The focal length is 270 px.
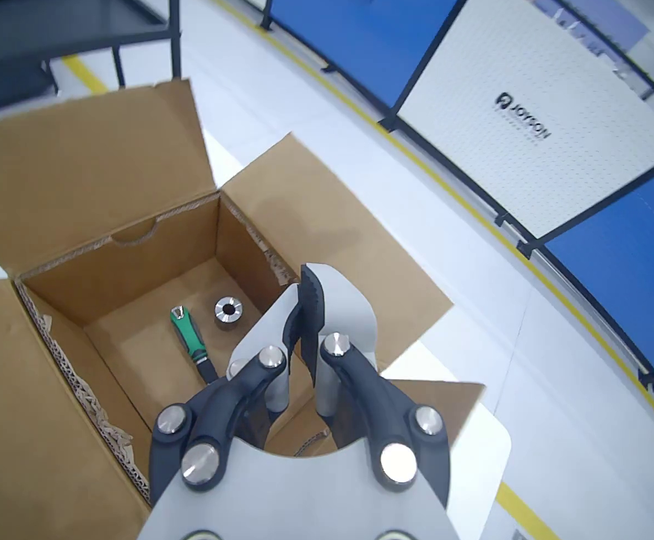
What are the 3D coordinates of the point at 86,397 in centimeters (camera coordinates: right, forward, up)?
(-20.3, 20.7, -10.9)

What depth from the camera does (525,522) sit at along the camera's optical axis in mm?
1053

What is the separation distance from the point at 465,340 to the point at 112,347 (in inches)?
58.39

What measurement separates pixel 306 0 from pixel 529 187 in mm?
2300

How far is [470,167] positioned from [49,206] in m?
2.402

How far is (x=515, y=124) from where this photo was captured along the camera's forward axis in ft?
5.719

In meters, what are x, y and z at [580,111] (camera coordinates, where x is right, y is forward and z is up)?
(1.506, 1.507, 0.935)

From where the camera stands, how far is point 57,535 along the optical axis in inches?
5.57

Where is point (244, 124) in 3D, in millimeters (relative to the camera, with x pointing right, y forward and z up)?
(-500, 1562, 864)

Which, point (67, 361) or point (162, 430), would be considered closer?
point (162, 430)

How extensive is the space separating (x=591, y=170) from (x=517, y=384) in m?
1.414

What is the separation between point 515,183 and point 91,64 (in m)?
2.853

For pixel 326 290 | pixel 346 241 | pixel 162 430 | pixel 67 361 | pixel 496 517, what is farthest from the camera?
pixel 496 517

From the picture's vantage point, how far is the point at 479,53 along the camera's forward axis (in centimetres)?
165.2

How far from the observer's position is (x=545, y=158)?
1744mm

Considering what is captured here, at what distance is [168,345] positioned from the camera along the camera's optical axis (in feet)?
1.199

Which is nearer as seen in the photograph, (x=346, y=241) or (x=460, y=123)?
(x=346, y=241)

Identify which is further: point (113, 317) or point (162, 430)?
point (113, 317)

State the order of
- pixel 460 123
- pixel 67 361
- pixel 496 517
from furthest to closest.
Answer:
pixel 460 123 → pixel 496 517 → pixel 67 361

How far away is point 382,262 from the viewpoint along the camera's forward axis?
322 mm

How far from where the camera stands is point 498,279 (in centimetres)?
178.0

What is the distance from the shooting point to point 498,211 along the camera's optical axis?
2.101 metres

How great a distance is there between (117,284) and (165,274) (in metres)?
0.068
